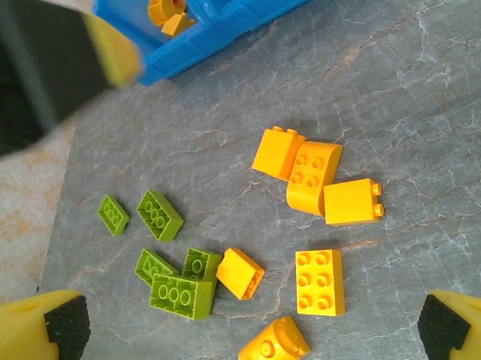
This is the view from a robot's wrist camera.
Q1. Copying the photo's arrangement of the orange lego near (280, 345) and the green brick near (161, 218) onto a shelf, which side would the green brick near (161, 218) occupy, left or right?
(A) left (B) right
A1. (A)

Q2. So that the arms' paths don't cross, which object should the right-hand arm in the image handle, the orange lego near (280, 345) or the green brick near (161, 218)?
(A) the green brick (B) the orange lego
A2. (B)

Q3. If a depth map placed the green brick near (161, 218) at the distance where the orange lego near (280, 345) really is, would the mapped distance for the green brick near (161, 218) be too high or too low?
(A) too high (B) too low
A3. (B)

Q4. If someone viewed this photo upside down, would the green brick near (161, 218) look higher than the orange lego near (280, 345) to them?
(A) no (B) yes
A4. (A)

